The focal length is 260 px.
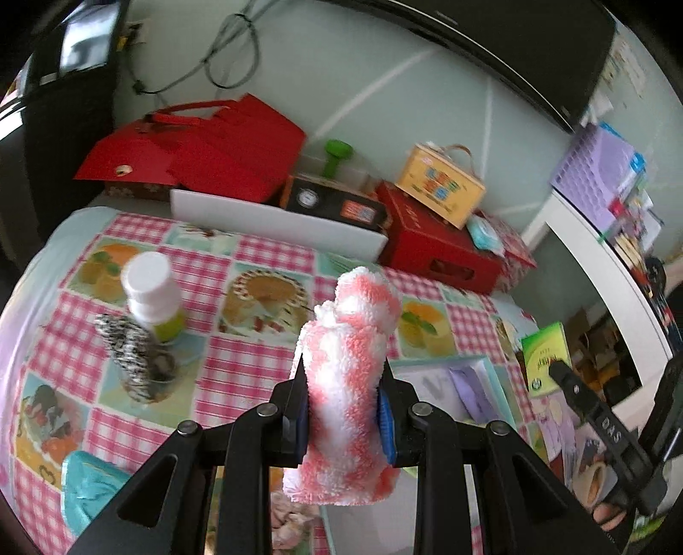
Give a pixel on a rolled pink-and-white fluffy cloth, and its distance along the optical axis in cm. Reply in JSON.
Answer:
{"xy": [347, 376], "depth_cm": 8.8}

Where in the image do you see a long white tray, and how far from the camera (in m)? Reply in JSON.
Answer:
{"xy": [277, 222], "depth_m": 0.427}

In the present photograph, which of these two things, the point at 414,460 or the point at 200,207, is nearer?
the point at 414,460

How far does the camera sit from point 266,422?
7.1 centimetres

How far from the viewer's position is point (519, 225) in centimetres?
77.7

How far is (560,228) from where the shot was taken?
1.894 feet

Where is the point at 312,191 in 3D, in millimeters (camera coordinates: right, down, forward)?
(-46, -168, 407)

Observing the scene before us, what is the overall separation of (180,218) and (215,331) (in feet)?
0.869

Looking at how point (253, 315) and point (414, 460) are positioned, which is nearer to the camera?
point (414, 460)

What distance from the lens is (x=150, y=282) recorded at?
0.180 m

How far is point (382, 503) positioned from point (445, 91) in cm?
81.8

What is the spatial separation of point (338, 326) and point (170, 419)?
224 millimetres

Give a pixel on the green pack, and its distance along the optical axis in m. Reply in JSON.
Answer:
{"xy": [544, 363], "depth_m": 0.183}

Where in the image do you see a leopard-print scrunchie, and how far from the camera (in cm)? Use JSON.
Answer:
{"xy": [130, 354], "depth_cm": 17.9}

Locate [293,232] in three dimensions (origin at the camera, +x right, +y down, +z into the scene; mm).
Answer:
(-82, -107, 441)

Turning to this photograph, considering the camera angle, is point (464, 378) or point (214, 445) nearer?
point (214, 445)

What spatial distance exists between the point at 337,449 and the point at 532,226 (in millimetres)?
947

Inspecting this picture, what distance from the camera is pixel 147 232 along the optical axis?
320mm

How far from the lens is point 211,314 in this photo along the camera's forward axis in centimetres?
29.1

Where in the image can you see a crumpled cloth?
(286, 521)

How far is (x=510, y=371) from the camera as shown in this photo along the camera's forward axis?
40.0 cm

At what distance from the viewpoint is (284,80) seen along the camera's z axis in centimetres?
46.8

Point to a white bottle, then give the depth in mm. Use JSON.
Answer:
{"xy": [151, 295], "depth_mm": 180}
